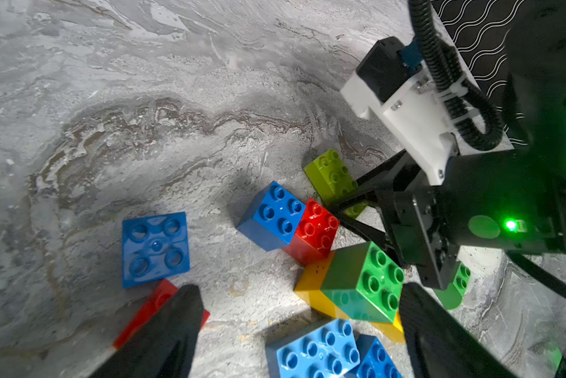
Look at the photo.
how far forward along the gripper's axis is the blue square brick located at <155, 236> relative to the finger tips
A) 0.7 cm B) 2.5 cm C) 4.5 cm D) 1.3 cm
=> C)
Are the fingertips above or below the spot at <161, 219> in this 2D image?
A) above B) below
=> B)
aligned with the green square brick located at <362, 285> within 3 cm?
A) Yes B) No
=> B)
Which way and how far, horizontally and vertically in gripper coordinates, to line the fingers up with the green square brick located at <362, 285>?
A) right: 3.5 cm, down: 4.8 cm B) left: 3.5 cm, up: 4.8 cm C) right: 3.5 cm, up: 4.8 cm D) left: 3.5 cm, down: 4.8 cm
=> A)
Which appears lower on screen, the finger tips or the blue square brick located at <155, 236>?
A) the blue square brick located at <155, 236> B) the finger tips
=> B)
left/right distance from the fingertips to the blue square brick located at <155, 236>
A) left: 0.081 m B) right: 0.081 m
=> A)
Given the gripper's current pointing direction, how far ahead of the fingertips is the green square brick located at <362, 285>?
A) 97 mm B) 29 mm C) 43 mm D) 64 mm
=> C)
